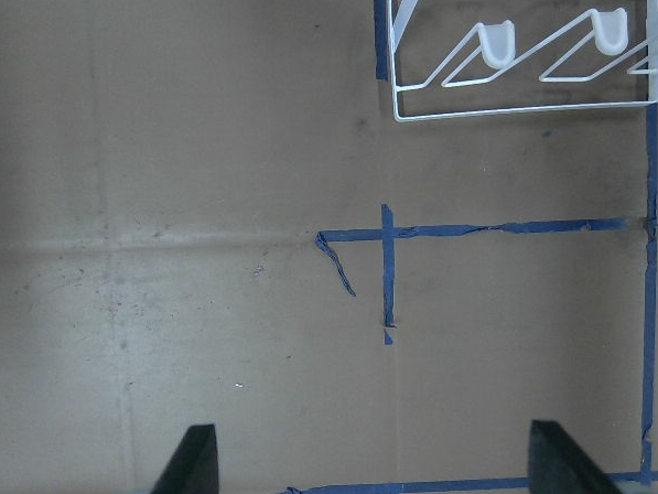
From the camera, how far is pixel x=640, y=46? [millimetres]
433 mm.

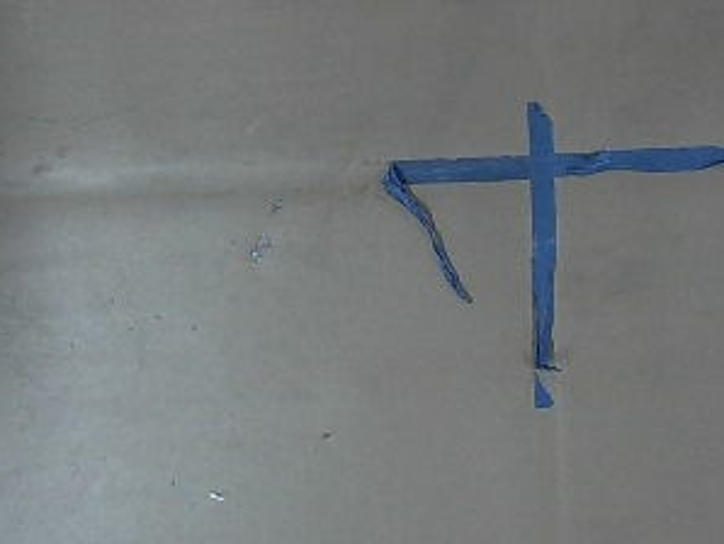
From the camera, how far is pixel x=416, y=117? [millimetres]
463 mm.

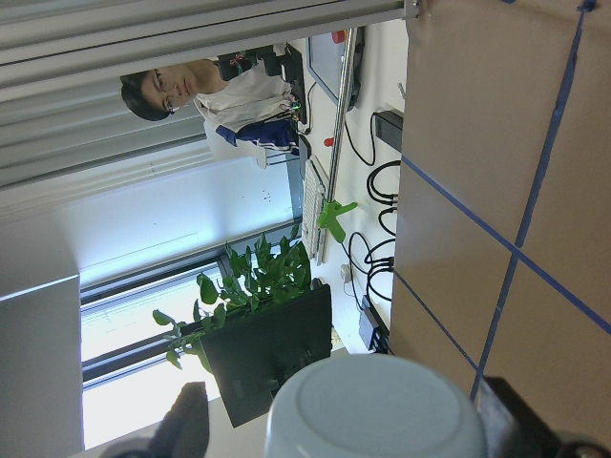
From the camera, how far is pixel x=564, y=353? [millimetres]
477 mm.

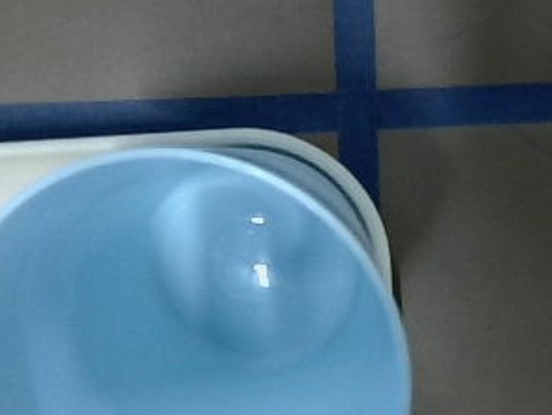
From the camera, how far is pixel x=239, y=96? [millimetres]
219 mm.

